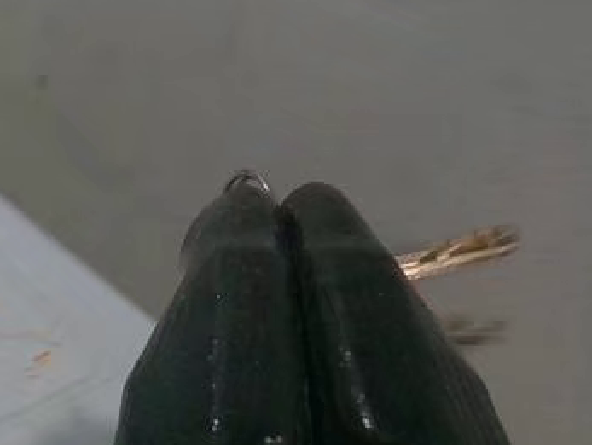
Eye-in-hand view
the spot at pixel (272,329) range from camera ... 0.066 metres
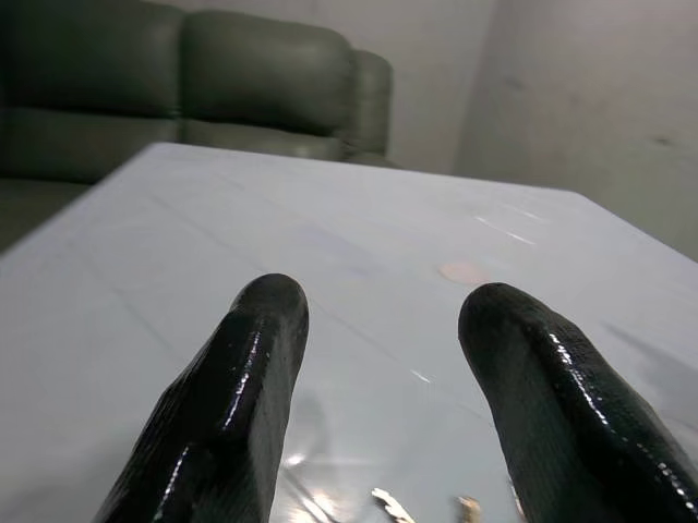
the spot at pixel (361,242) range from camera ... 0.473 metres
